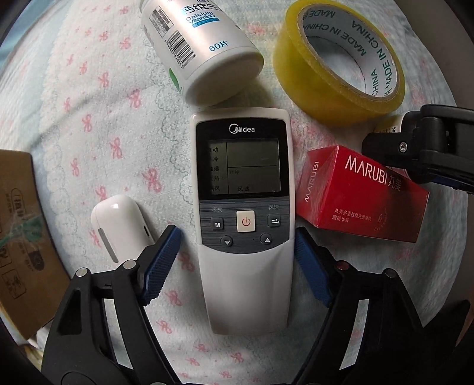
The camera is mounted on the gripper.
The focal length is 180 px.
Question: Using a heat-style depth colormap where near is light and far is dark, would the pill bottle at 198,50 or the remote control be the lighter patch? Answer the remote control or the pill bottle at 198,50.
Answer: The pill bottle.

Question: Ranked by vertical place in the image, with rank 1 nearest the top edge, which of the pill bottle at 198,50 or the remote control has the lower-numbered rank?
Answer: The pill bottle.

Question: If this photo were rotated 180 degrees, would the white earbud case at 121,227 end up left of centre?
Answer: No.

